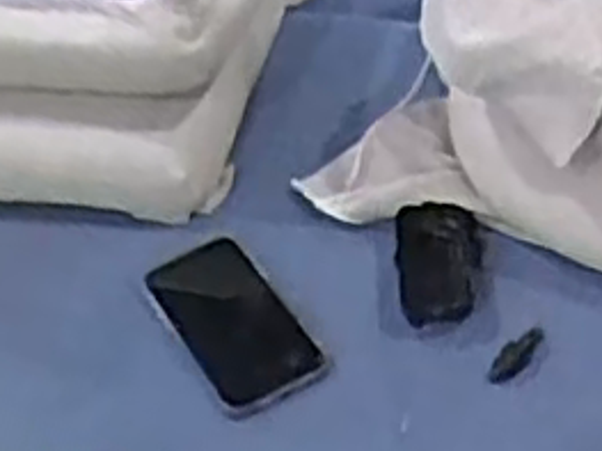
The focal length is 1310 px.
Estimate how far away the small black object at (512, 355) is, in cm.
88.1
